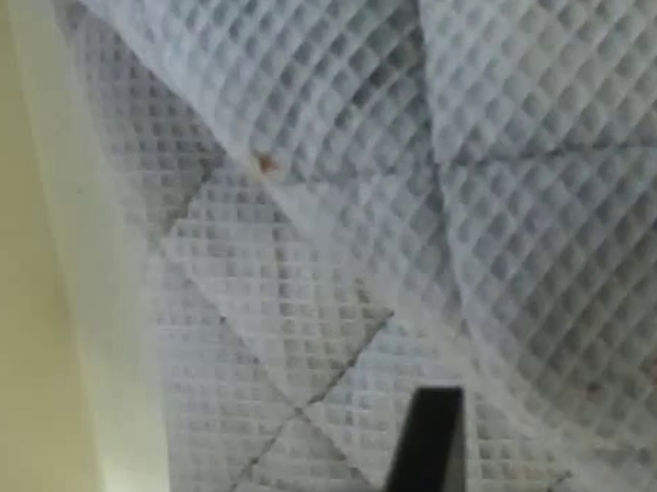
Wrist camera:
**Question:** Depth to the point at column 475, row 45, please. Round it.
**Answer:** ~0.17 m

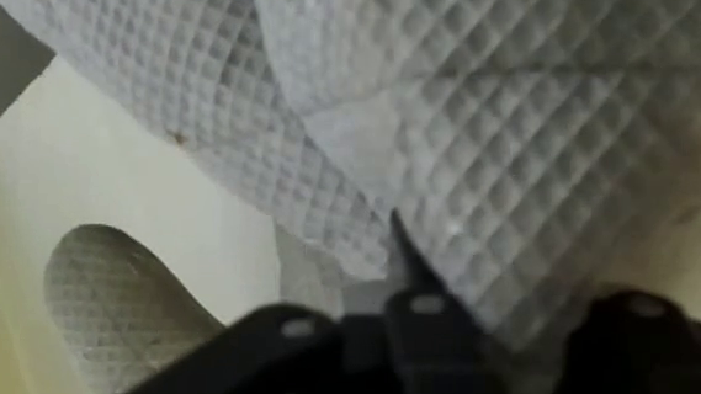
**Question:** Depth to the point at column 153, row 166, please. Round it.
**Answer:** ~0.40 m

